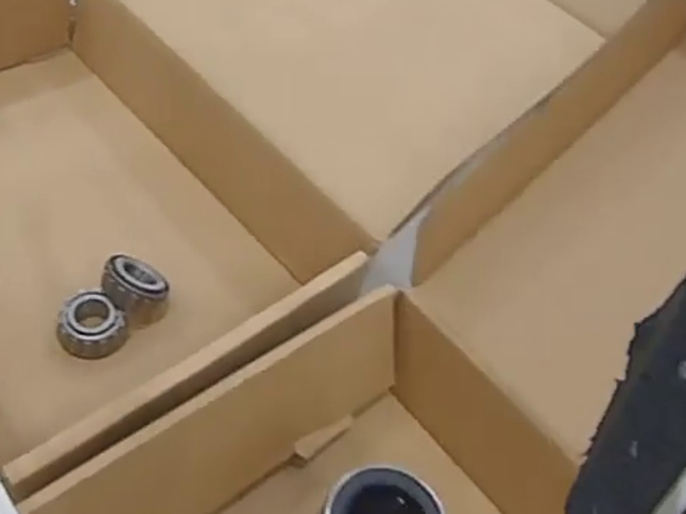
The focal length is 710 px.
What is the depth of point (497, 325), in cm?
33.0
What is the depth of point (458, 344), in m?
0.33
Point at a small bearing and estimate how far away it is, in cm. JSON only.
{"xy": [132, 285], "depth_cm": 38.1}
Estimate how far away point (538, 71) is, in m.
0.42
